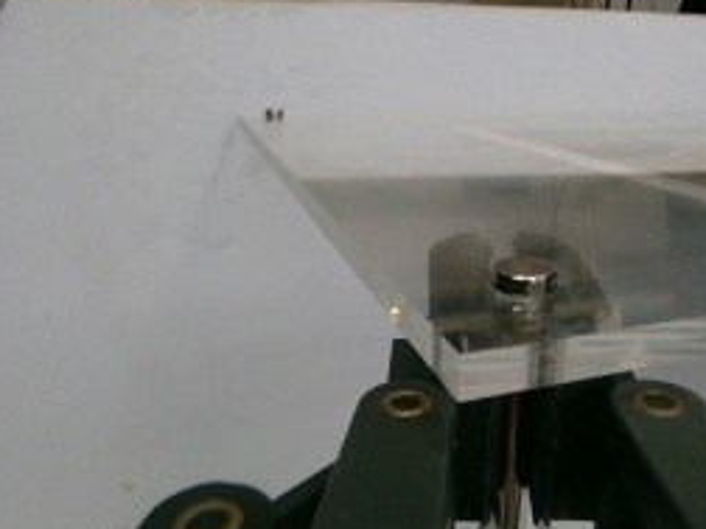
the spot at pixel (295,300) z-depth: 209 millimeters.
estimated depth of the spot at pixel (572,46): 403 millimeters.
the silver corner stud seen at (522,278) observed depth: 83 millimeters.
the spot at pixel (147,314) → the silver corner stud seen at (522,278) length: 146 millimeters.
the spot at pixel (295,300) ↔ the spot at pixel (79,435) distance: 73 millimeters.
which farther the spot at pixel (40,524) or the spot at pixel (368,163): The spot at pixel (368,163).
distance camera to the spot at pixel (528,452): 80 millimeters.
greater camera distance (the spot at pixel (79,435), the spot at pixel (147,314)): The spot at pixel (147,314).
